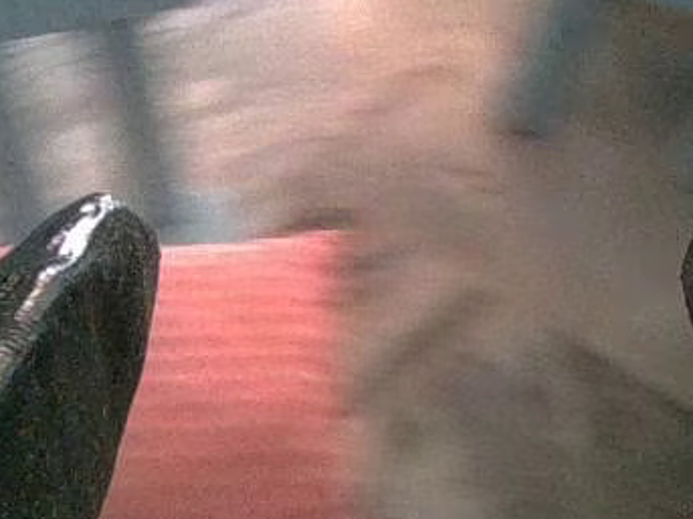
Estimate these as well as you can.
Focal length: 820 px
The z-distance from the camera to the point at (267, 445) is 17.5 in.
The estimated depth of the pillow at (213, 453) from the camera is 17.2 in.
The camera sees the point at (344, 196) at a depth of 39.9 in.
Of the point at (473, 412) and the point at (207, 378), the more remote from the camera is the point at (473, 412).
